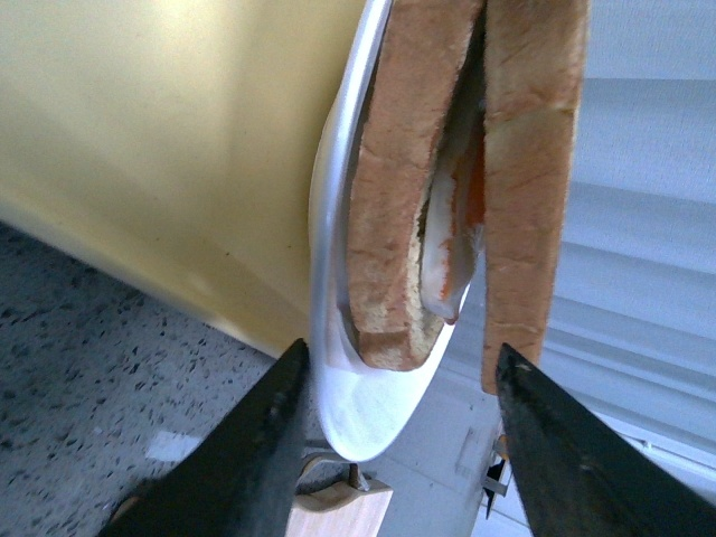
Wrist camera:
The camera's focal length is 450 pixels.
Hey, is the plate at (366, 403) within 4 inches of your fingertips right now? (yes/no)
Yes.
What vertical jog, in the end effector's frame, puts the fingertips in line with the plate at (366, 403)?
Down 2.0 inches.
